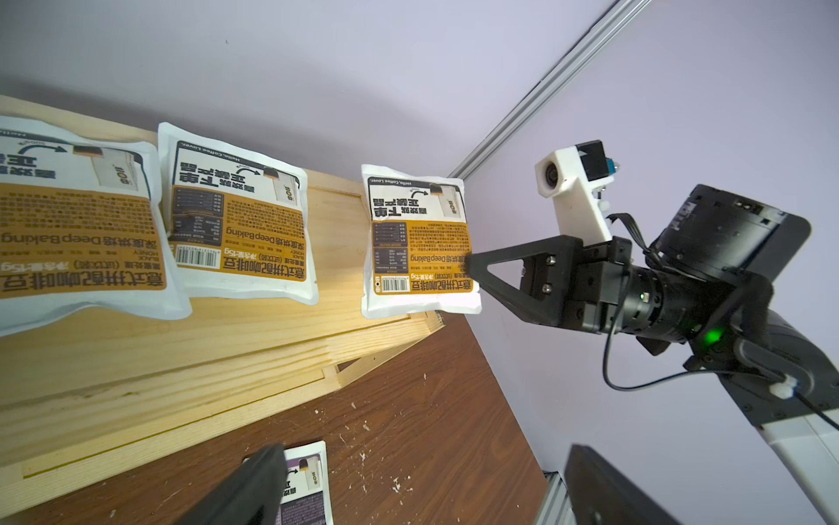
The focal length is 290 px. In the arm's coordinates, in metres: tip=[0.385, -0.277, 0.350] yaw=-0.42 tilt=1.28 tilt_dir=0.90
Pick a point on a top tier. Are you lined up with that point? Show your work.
Top tier: at (135, 345)
Spot straight below the gripper: (202, 520)
Offset right in the image ≈ -0.093 m
Offset up in the image ≈ 0.051 m
Image right, in the arm's axes = (cos(yaw), sin(yaw)) = (cos(-0.42), sin(-0.42)) = (0.913, -0.408)
Image up, in the arm's axes = (-sin(yaw), cos(yaw)) = (0.408, 0.913)
Move = offset right × image right + offset up × image up = -0.093 × (0.913, -0.408) + 0.051 × (0.408, 0.913) = (-0.064, 0.085) m
New position = tip + move = (0.385, -0.277) + (-0.064, 0.085) = (0.321, -0.192) m
Distance to move = √((-0.064)² + 0.085²) = 0.106 m
Lined up (within 0.02 m)? 0.106 ≥ 0.02, so no
